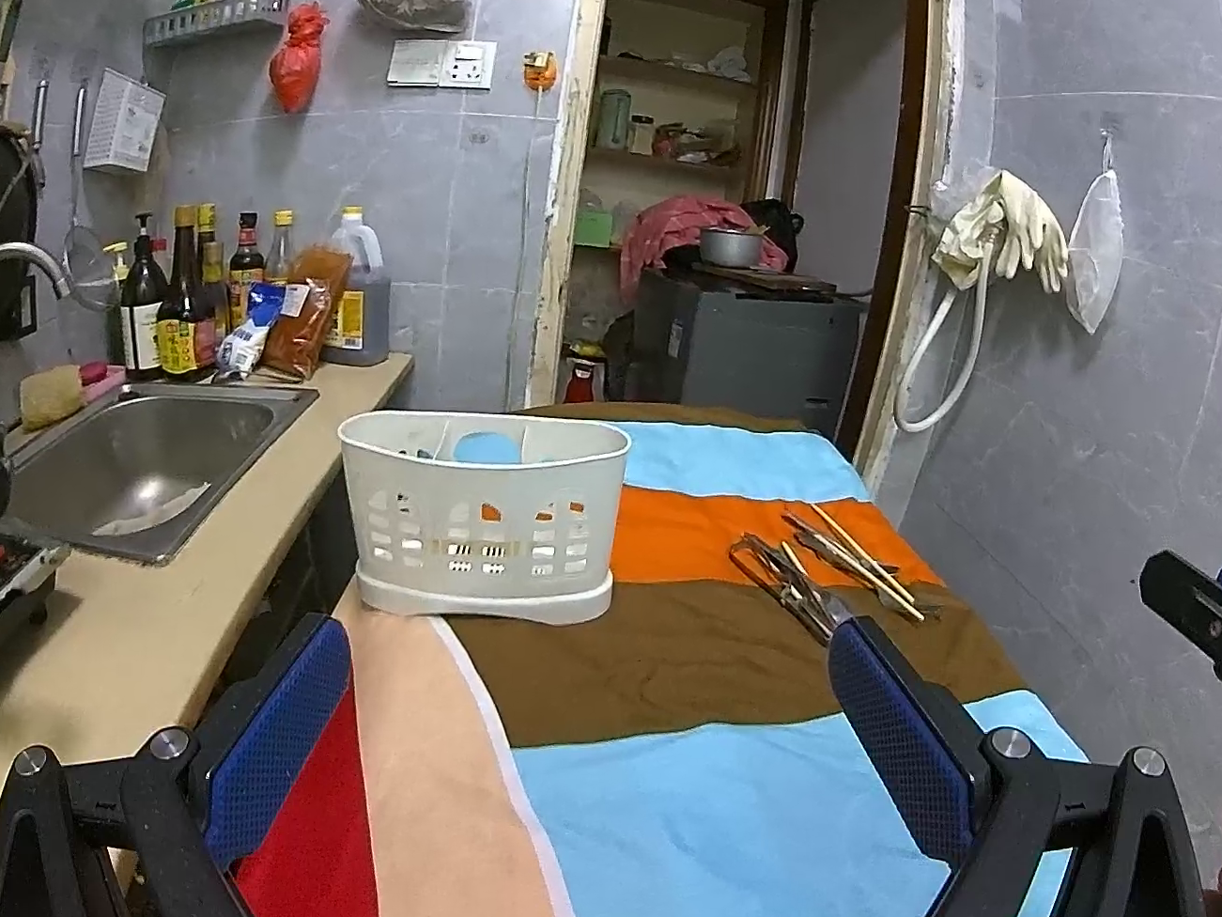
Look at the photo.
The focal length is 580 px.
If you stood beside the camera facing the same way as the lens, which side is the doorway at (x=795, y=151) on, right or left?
Right
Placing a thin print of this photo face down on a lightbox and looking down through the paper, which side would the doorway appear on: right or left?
Left
